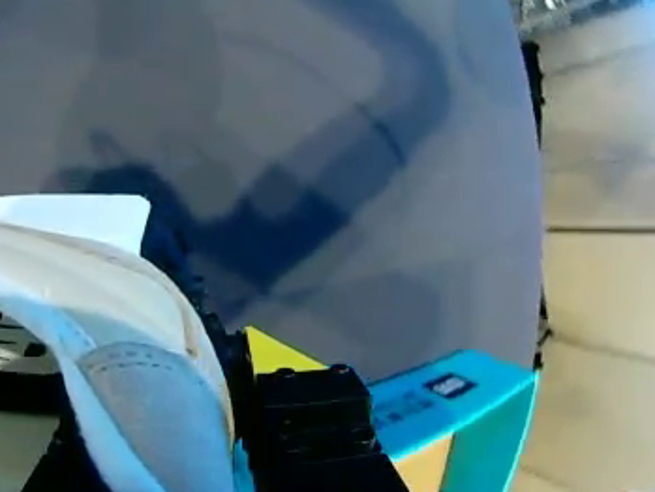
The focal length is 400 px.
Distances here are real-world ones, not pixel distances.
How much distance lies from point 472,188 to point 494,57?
9.59 inches

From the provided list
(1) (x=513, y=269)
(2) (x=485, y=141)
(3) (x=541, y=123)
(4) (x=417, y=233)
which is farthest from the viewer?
(3) (x=541, y=123)

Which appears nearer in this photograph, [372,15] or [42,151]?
[42,151]

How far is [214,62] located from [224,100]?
1.65 inches

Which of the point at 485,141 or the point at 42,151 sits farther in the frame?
the point at 485,141

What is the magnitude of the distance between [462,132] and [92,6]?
50.6cm

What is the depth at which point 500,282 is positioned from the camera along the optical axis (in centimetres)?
61.1

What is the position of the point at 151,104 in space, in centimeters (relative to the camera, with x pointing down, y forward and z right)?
(-13.5, 33.5, -16.6)

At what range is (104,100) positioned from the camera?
312 millimetres

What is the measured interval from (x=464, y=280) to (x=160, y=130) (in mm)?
454

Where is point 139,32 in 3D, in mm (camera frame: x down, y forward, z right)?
(-212, 320, -179)

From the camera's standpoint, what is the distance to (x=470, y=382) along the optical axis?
0.471 metres

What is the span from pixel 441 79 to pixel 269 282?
1.213 feet

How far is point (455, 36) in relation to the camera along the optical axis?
538 mm

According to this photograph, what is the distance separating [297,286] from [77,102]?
0.295 meters

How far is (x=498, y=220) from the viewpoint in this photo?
59.7cm

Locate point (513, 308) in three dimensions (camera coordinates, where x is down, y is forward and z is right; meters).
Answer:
(0.118, 0.640, 0.331)

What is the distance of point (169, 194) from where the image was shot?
1.160ft

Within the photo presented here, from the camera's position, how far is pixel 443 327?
55.0 cm

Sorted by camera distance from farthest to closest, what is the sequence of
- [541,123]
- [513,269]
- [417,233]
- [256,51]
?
[541,123] > [513,269] > [417,233] > [256,51]

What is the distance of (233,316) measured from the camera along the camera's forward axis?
39.7 centimetres

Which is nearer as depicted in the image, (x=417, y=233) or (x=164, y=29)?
(x=164, y=29)

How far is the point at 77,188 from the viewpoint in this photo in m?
0.309
